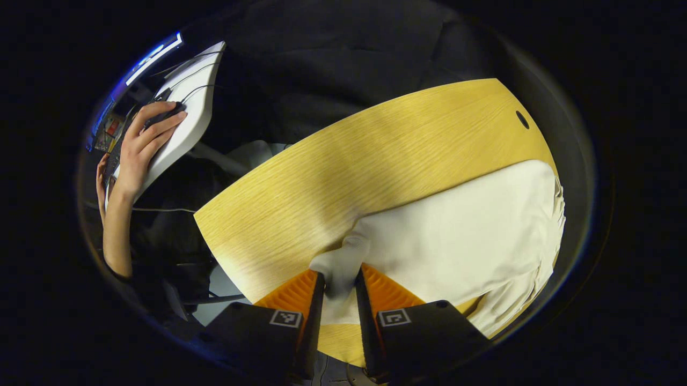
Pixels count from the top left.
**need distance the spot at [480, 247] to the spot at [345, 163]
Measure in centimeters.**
17.4 cm

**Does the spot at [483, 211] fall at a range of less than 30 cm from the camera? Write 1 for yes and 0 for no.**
1

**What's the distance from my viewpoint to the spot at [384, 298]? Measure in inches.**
3.4 in

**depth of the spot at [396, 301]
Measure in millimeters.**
81 mm

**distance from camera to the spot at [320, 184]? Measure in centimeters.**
14.0 cm

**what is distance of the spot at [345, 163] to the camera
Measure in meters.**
0.143 m

